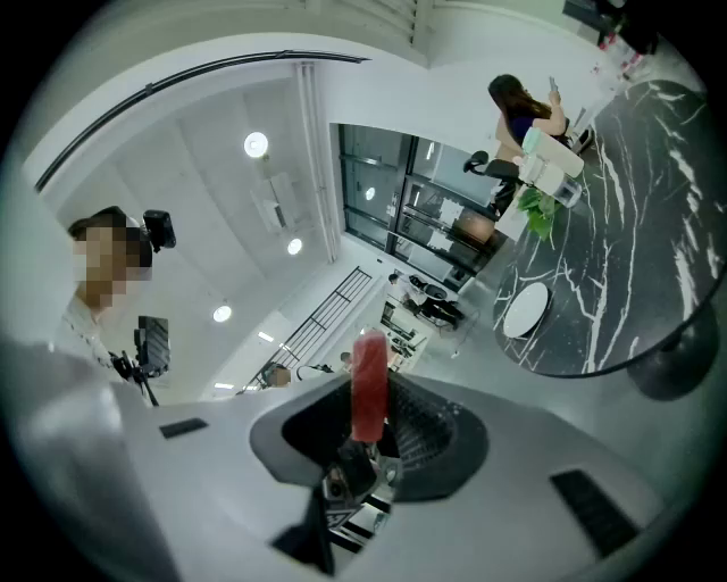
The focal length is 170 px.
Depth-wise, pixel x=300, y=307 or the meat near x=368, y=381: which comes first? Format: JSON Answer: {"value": "meat near x=368, y=381"}
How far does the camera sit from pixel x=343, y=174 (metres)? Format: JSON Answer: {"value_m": 4.30}
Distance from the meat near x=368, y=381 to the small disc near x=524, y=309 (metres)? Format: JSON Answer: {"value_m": 0.48}
